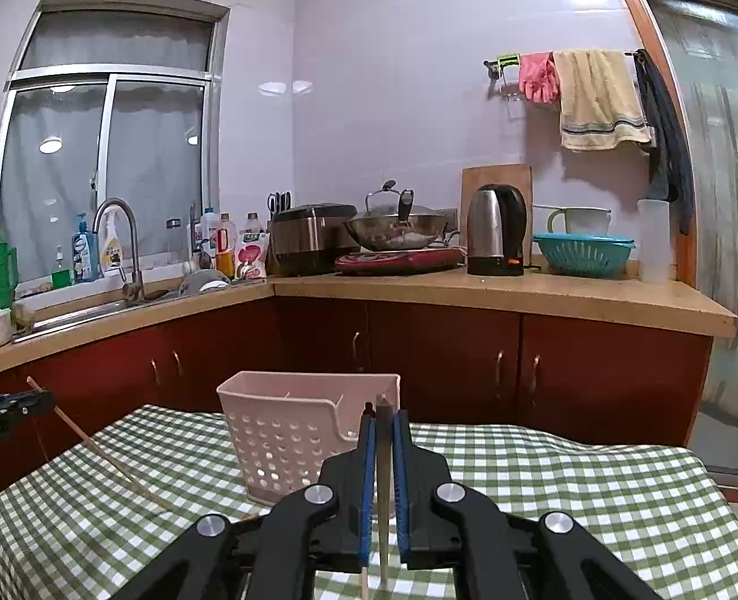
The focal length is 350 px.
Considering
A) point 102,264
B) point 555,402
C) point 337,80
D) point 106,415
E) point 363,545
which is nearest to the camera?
point 363,545

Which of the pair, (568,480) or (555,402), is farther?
(555,402)

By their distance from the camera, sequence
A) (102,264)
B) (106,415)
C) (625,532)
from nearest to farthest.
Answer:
(625,532)
(106,415)
(102,264)

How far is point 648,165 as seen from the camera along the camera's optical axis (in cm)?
75.8

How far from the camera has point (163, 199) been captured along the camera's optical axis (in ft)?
4.570

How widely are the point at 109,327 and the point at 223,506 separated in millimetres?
558

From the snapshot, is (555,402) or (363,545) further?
(555,402)

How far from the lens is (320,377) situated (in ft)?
1.184

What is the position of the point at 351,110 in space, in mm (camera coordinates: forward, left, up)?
(1456, 88, 884)

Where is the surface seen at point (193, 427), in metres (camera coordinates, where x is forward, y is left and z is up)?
(0.532, 0.315, -0.216)

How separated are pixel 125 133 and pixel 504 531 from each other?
1.841 metres

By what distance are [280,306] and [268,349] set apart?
138 millimetres

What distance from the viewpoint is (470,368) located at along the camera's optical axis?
2.199 feet

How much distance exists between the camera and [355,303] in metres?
0.836

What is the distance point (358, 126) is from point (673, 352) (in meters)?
1.458

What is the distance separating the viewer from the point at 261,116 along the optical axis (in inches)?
61.76

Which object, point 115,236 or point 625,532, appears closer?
point 625,532

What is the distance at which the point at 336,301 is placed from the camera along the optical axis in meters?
0.877

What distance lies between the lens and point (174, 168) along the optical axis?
1.425 m

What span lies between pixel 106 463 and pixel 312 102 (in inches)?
69.67

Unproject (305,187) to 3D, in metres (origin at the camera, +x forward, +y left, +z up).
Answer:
(1.708, 0.325, 0.579)

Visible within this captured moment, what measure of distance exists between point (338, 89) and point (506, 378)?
4.991ft

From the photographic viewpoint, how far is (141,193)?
1304 millimetres
